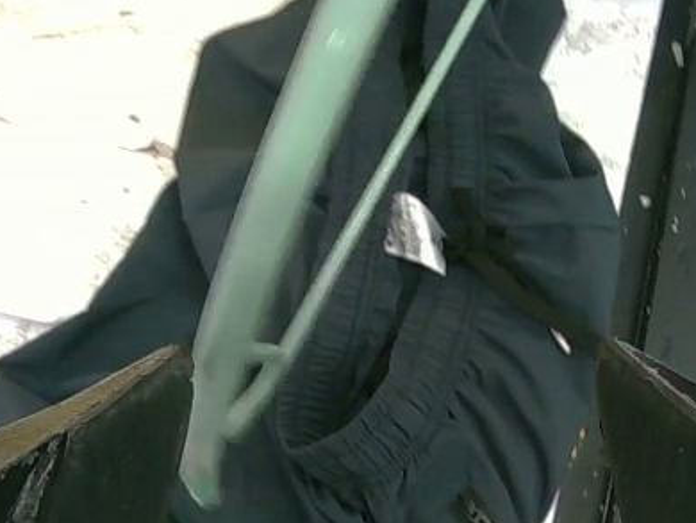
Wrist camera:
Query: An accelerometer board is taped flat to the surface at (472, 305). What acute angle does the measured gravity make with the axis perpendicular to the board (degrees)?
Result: approximately 3 deg
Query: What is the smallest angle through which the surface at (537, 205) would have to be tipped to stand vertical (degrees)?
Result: approximately 64 deg
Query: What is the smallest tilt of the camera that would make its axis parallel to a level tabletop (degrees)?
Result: approximately 66 deg
